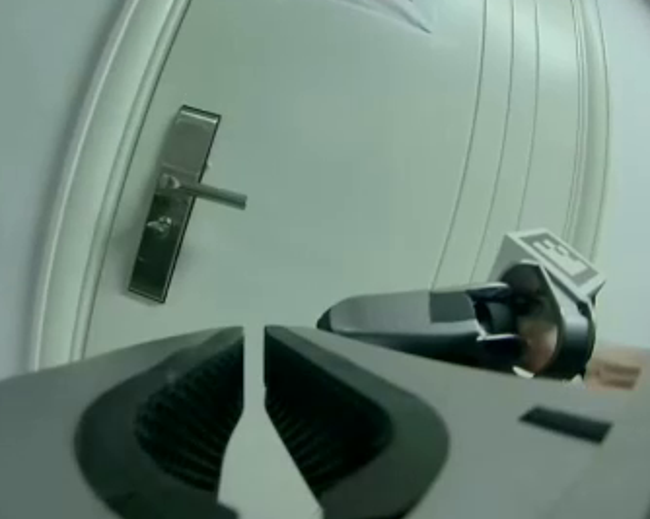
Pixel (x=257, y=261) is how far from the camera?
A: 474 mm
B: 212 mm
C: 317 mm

A: 474 mm

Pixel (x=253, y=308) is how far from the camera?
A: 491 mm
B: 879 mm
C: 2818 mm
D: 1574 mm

A: 491 mm

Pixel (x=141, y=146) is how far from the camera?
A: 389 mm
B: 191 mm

A: 389 mm

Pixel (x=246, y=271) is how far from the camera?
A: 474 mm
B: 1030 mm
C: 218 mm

A: 474 mm

